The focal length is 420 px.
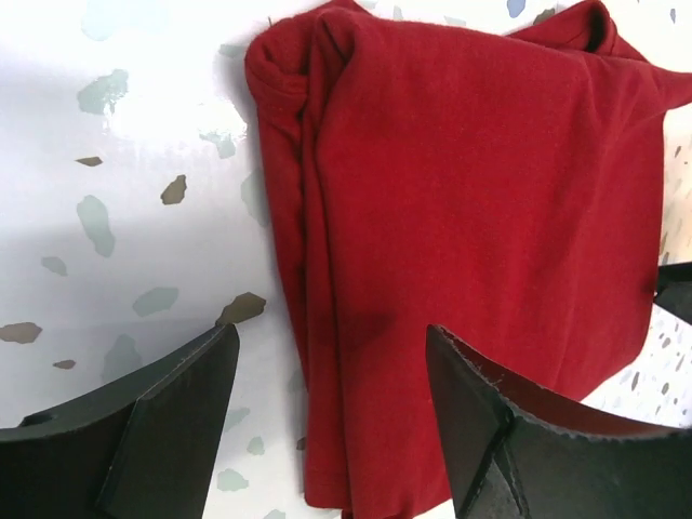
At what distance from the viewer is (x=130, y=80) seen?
0.380 feet

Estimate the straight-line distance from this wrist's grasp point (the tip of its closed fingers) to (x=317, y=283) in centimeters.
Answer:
1.8

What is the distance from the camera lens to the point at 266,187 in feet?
0.469

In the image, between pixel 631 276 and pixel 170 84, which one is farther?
pixel 631 276

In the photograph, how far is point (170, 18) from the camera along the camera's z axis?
11.7 cm

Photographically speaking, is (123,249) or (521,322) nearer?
(123,249)

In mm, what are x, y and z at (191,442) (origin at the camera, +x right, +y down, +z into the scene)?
(-40, 45, 105)

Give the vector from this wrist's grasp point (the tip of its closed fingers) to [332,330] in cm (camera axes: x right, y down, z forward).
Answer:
(0.1, 0.1, 0.9)

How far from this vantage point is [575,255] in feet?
0.711

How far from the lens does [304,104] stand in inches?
5.37

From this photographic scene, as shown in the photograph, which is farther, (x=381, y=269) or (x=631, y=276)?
(x=631, y=276)

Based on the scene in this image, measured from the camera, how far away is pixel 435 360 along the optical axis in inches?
5.24

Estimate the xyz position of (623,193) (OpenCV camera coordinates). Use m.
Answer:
(0.160, -0.041, 0.247)

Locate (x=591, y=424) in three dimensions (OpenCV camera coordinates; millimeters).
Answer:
(38, 25, 66)

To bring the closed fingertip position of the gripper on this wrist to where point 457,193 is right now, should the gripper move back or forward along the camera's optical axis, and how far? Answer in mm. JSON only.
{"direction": "forward", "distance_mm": 21}

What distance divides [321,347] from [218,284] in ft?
0.145

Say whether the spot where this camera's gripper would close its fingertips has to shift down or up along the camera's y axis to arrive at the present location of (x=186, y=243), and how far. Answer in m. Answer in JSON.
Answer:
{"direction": "up", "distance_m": 0.031}

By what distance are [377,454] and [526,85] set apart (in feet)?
0.520

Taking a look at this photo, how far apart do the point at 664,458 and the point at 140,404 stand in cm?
8.2

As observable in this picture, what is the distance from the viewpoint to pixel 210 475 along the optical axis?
11.9cm

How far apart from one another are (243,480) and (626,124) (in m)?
0.251

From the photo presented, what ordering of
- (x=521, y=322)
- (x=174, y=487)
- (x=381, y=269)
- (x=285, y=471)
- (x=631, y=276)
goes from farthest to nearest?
(x=631, y=276) → (x=521, y=322) → (x=285, y=471) → (x=381, y=269) → (x=174, y=487)

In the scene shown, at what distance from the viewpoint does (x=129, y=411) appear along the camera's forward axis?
0.251ft

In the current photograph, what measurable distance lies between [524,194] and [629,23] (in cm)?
14.8

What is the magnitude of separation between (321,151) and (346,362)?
0.078m

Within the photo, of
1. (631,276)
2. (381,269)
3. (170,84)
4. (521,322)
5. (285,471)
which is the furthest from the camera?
(631,276)

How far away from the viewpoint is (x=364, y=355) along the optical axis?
16.2cm
